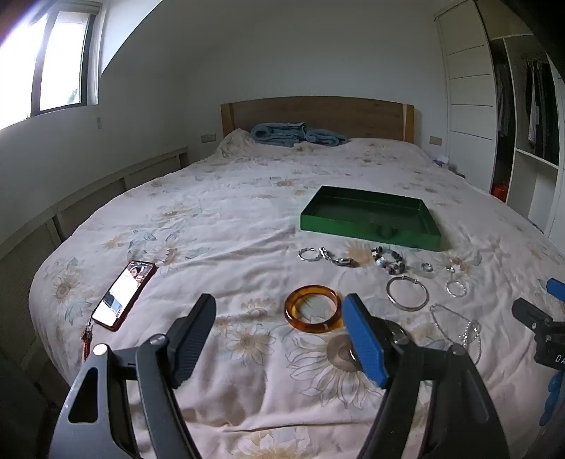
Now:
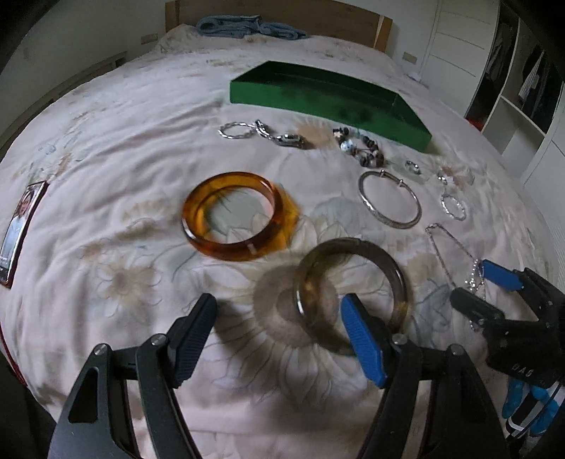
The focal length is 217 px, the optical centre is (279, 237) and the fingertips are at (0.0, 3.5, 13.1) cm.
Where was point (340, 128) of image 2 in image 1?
[376, 248]
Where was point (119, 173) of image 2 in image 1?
[233, 278]
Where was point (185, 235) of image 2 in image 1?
[286, 319]
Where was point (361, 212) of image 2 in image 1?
[386, 304]
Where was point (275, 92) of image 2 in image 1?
[331, 223]
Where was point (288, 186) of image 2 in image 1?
[344, 293]
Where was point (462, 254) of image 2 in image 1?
[458, 319]
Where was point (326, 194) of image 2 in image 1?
[366, 296]
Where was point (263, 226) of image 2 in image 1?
[331, 315]
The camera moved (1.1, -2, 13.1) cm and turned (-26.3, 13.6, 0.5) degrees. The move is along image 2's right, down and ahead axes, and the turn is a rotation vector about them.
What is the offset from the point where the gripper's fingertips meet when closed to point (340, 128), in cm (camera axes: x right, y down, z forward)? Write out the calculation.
In image 1: (376, 248)
Lens distortion: too large to triangulate
Depth by eye ≈ 23.2 cm
Right of the camera ≈ 7.4 cm
Down from the camera ≈ -13.2 cm
From the fingertips = (right, down, depth) − fingertips = (7.4, -13.2, 23.2) − (0.0, 3.5, 13.1) = (7.4, -16.7, 10.1) cm
Between the fingers? no
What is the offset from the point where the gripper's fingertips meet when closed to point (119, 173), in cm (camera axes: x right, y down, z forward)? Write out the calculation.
In image 1: (233, 278)
Lens distortion: too large to triangulate
Depth by eye ≈ 16.7 cm
Right of the camera ≈ -16.0 cm
Down from the camera ≈ -6.4 cm
From the fingertips = (right, down, depth) − fingertips = (-16.0, -6.4, 16.7) − (0.0, 3.5, 13.1) = (-16.0, -9.9, 3.6) cm
Between the fingers? no
